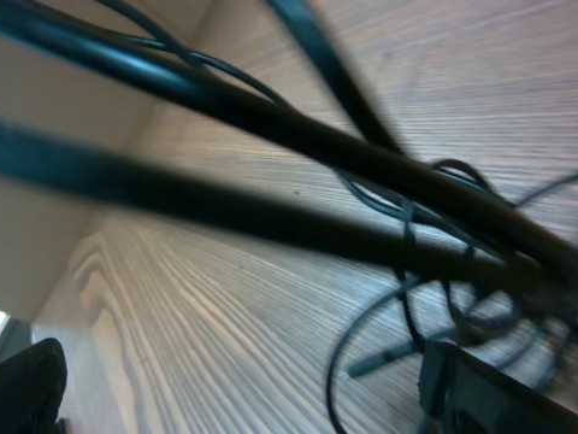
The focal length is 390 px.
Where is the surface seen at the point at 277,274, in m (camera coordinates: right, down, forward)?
(-0.009, 0.041, 0.278)

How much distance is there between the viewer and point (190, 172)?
18.92 inches

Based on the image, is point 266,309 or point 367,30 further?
point 367,30

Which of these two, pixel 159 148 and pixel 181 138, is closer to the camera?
pixel 181 138

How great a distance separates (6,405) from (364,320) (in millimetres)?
172

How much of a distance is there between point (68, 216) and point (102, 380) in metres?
0.449

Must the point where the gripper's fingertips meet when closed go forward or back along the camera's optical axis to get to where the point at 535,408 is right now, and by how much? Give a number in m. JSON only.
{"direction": "back", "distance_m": 0.027}

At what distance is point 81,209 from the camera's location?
0.746 meters

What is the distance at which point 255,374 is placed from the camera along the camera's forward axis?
0.249 meters

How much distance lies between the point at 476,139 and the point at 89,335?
485 millimetres

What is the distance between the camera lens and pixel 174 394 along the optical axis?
299 millimetres

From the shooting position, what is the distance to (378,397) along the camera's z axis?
188 mm

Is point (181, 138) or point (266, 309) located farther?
point (181, 138)

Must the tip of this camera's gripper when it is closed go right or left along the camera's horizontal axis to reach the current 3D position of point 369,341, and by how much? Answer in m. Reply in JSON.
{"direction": "right", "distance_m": 0.050}

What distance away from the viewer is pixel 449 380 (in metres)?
0.090

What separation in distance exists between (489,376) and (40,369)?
0.091 meters

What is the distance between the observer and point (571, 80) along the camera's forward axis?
0.195m

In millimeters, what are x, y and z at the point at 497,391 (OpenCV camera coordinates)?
(37, 31, 74)

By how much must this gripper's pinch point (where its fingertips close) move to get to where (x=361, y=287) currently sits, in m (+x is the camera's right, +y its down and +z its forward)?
(0.050, 0.005, 0.129)

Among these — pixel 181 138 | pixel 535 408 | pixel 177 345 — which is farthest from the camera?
pixel 181 138

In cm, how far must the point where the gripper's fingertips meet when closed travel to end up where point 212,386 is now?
20.3

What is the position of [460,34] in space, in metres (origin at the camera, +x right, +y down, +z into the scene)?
(0.109, -0.117, 0.261)

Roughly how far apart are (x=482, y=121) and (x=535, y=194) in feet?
0.181

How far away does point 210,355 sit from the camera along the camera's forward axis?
29.0cm

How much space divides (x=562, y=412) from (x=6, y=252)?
2.780 feet

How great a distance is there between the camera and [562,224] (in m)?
0.169

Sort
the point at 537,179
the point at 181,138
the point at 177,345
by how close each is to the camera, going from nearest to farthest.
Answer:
the point at 537,179 < the point at 177,345 < the point at 181,138
